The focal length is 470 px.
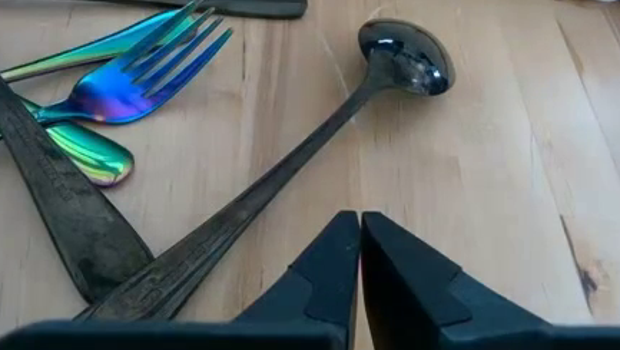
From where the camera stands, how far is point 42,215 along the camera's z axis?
119 millimetres

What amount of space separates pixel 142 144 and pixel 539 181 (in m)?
0.16

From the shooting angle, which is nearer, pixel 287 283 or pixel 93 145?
pixel 287 283

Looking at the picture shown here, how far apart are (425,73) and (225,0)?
0.09 meters

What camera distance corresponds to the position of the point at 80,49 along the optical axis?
14.4cm

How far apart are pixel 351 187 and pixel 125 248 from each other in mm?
78

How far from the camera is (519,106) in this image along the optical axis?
21.9cm

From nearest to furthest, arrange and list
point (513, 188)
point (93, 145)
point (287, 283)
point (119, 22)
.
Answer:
point (287, 283) → point (93, 145) → point (119, 22) → point (513, 188)

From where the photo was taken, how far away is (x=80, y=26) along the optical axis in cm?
15.5

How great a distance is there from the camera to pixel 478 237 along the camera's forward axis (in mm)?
175

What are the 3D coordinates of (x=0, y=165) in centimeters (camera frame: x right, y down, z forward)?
(-8.2, -0.2, 12.1)

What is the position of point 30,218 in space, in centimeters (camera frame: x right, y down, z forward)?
(-7.2, 1.1, 11.8)

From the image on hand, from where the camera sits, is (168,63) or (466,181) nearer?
(168,63)

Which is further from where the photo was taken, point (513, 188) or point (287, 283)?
point (513, 188)

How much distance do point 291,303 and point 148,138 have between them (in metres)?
0.10

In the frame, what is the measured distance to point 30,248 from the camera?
4.55 inches

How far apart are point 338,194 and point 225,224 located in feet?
0.14

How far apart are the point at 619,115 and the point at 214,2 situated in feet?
0.71

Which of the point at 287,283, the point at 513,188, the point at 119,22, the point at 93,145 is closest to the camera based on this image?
the point at 287,283

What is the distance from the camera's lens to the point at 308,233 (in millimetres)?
151

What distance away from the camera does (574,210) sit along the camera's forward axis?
7.87 inches

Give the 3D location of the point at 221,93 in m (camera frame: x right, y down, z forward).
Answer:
(-0.032, -0.029, 0.163)

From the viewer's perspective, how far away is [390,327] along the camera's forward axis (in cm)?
7.1
